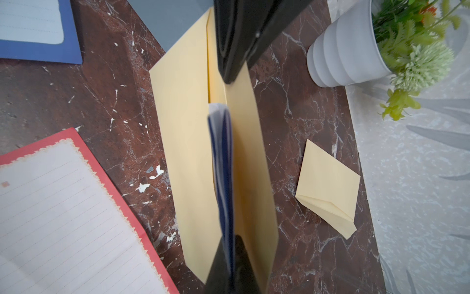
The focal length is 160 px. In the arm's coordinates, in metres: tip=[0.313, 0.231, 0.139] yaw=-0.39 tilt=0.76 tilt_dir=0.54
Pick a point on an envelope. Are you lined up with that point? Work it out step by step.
Envelope: at (188, 85)
Spot straight below the gripper: (189, 210)
Error right in the image ~ -0.019 m
Error up in the image ~ 0.100 m
Image right, in the arm's axes = (cos(yaw), sin(yaw)) = (cos(-0.39), sin(-0.39)) = (0.925, -0.380)
Image up, in the arm's axes = (-sin(yaw), cos(yaw)) = (0.380, 0.925)
Move = error right * image right + error up * image up = -0.019 * (0.925, -0.380) + 0.100 * (0.380, 0.925) = (0.020, 0.100) m
Target = tip + move = (0.313, 0.231) + (0.020, 0.100) = (0.333, 0.331) m
Length of the move = sqrt(0.020**2 + 0.100**2) = 0.102 m
Lined up (within 0.02 m)? 0.102 >= 0.02, so no
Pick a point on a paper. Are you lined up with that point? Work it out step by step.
Paper: at (76, 245)
Spot straight below the gripper: (189, 210)
Error right in the image ~ -0.097 m
Error up in the image ~ -0.030 m
Image right, in the arm's axes = (cos(yaw), sin(yaw)) = (cos(-0.39), sin(-0.39)) = (0.925, -0.380)
Image up, in the arm's axes = (-sin(yaw), cos(yaw)) = (0.380, 0.925)
Move = error right * image right + error up * image up = -0.097 * (0.925, -0.380) + (-0.030) * (0.380, 0.925) = (-0.101, 0.009) m
Target = tip + move = (0.313, 0.231) + (-0.101, 0.009) = (0.212, 0.240) m
Length of the move = sqrt((-0.101)**2 + 0.009**2) = 0.101 m
Lined up (within 0.02 m)? 0.101 >= 0.02, so no
